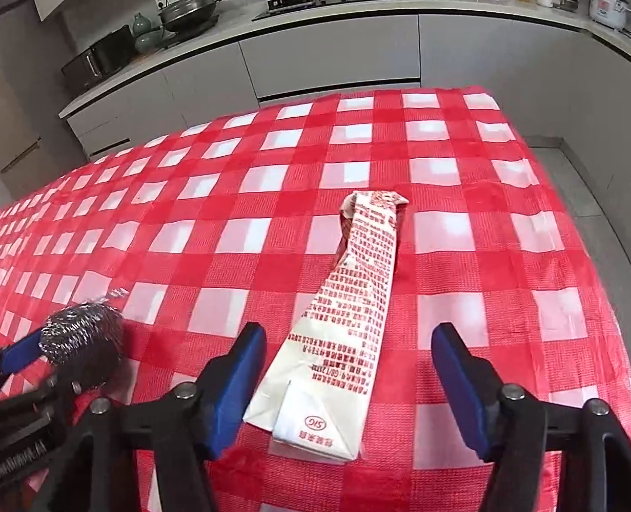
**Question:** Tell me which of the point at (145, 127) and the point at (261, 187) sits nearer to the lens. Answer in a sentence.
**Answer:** Depth-wise, of the point at (145, 127) and the point at (261, 187), the nearer is the point at (261, 187).

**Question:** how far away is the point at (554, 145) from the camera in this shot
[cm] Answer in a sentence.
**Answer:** The distance between the camera and the point at (554, 145) comes out to 135.5 cm.

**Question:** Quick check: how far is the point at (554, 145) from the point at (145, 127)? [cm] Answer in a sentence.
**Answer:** The segment joining the point at (554, 145) and the point at (145, 127) has a length of 238.0 cm.

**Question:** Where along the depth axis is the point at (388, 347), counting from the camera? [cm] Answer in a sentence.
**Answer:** From the lens, the point at (388, 347) is about 14.4 cm away.

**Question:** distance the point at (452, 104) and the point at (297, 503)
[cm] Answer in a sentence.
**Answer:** A straight line from the point at (452, 104) to the point at (297, 503) would be 33.2 cm long.

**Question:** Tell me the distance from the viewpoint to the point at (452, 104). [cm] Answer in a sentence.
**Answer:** In this image, the depth of the point at (452, 104) is roughly 26.0 cm.

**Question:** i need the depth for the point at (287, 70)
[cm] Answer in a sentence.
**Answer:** The camera is separated from the point at (287, 70) by 124.9 cm.

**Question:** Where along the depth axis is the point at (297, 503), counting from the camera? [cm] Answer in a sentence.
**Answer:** As far as I can tell, the point at (297, 503) is 10.8 cm from the camera.

